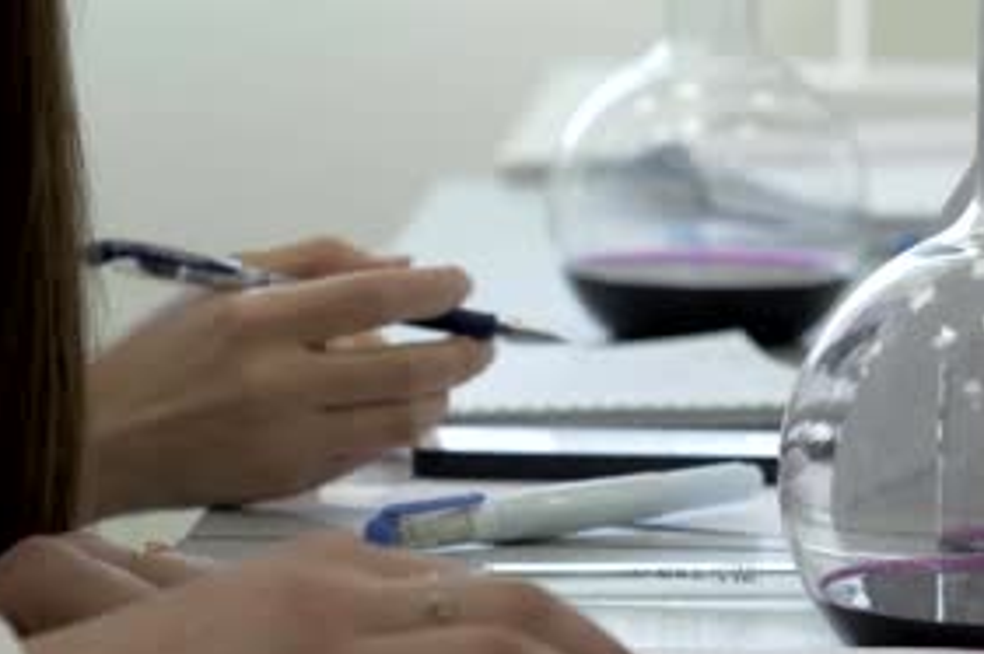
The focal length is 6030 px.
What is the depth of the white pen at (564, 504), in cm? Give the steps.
Edges: (363, 532), (763, 487)
Real span parallel to the image plane ≈ 12.0 cm
Span in pixels = sqrt((763 - 363)^2 + (532 - 487)^2) = 403 px
Distance from the camera = focal length * real span / span in pixels = 6030 * 12.0 / 403 = 179.6 cm
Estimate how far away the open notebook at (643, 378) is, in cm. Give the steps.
Edges: (458, 389), (791, 394)
Real span parallel to the image plane ≈ 11.4 cm
Span in pixels = sqrt((791 - 458)^2 + (394 - 389)^2) = 333 px
Distance from the camera = focal length * real span / span in pixels = 6030 * 11.4 / 333 = 206.4 cm
